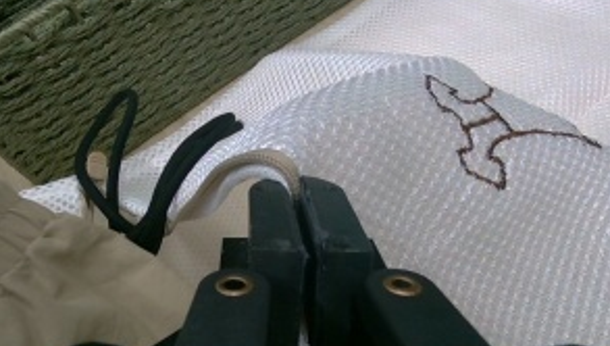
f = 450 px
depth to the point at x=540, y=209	20.6cm
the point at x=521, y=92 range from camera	29.4cm
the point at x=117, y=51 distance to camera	26.3cm
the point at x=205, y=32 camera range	29.6cm
